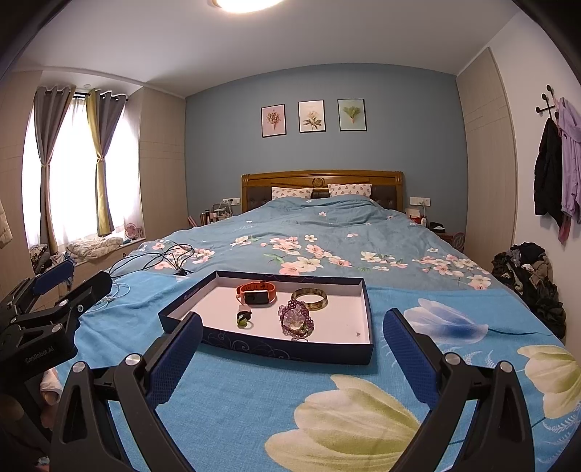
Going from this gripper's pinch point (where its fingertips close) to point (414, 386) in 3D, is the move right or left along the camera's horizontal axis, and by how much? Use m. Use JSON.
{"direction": "right", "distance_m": 0.048}

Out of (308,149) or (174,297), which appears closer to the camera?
(174,297)

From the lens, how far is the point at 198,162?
266.5 centimetres

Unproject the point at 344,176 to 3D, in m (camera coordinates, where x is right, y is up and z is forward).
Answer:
(0.548, 0.783, 2.183)

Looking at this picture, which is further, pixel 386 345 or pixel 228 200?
pixel 228 200

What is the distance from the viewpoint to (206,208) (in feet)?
9.25

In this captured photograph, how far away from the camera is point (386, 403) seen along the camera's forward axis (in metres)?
0.17

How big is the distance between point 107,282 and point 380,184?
2.33 metres

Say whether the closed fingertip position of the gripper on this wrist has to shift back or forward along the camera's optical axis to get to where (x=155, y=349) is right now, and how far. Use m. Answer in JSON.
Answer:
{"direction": "back", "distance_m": 0.058}

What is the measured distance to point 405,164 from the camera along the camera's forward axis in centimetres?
203.6

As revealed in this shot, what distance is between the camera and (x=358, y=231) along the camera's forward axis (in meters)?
1.27

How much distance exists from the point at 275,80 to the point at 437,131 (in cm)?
196.6

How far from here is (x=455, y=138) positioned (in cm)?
175.5

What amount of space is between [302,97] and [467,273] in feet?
7.89

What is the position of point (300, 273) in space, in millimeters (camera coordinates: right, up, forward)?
(25, -64, 639)

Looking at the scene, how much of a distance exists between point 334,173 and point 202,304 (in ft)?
7.04

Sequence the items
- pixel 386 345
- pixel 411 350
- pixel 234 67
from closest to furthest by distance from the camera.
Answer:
pixel 411 350 → pixel 386 345 → pixel 234 67

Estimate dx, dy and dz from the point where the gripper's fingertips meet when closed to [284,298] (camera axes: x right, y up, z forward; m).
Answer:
(-0.013, -0.047, 0.260)

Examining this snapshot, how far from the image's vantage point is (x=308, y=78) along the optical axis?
200.3 cm

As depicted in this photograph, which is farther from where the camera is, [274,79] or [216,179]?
[216,179]

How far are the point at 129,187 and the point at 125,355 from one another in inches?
104.86

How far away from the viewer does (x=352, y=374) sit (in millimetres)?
214

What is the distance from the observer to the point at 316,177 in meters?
2.27

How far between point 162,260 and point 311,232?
74.3 cm

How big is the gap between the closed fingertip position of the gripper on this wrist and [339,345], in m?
0.12

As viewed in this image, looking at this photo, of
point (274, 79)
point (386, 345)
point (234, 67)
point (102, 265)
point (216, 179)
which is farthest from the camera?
point (216, 179)

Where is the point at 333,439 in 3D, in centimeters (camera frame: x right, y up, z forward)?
(3.5, -15.9, 13.7)
